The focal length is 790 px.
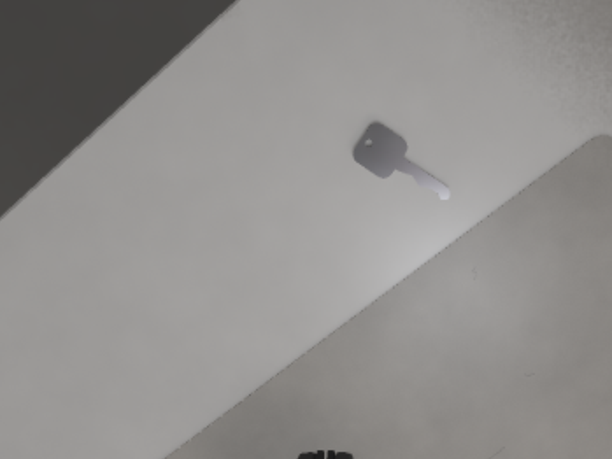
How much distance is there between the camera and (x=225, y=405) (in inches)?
18.09

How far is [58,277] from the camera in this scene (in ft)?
1.491

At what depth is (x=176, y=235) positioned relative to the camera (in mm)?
444

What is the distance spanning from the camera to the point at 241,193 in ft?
1.435

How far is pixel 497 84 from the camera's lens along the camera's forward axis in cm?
41.6

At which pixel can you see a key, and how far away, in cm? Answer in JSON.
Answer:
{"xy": [391, 158], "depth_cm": 42.4}

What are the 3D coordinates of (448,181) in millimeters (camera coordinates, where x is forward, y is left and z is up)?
(427, -77, 26)

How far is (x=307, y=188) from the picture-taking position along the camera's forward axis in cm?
43.4

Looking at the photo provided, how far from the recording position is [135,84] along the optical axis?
1.178 m

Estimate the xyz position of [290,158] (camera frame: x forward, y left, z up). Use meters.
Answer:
(0.432, 0.008, 0.038)

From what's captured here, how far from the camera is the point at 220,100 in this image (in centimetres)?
43.0
